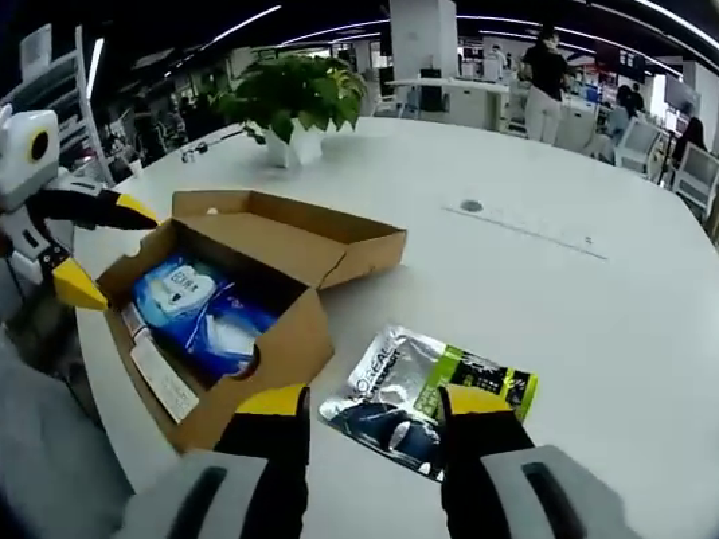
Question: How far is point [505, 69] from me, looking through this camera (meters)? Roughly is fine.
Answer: 3.57 meters.

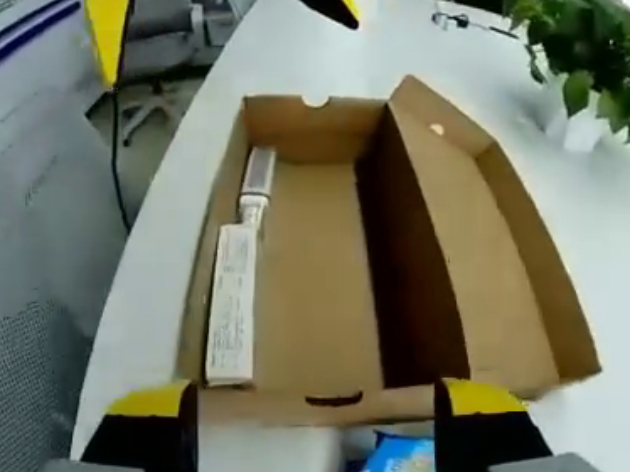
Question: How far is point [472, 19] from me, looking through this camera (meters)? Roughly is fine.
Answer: 1.08 meters.

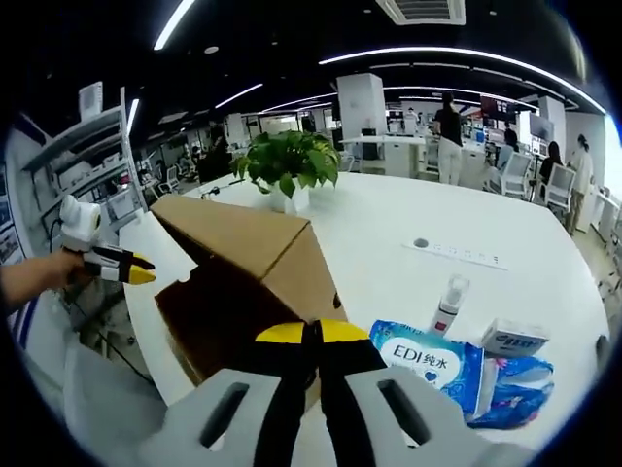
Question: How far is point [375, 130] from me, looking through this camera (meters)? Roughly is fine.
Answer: 4.71 meters.

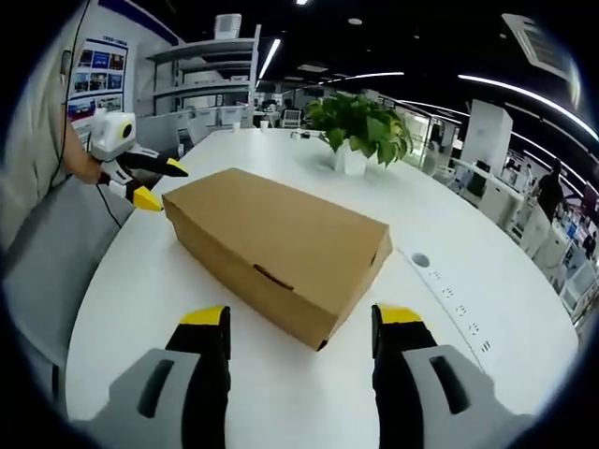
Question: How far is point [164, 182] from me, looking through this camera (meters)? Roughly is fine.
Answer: 0.51 meters.

